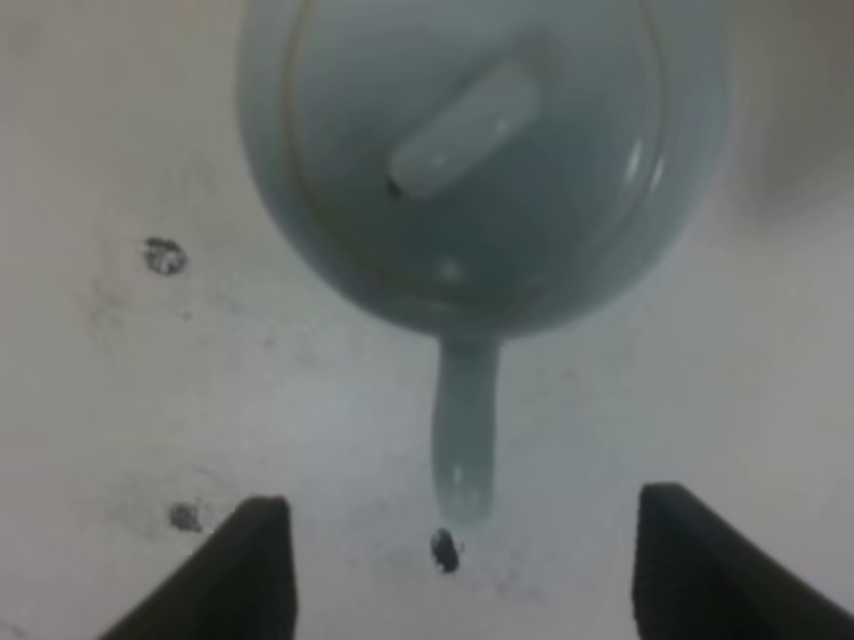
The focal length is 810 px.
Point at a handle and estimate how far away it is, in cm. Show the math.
Location: (463, 416)
Opposite edges: (434, 430), (494, 432)
Size in the image = sqrt((494 - 434)^2 + (432 - 430)^2) = 60 px
True size ≈ 1.5 cm
Distance = focal length * true size / size in the image = 810 * 1.5 / 60 = 20.2 cm
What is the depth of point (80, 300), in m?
0.198
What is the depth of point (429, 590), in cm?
21.8
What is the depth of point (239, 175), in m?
0.182
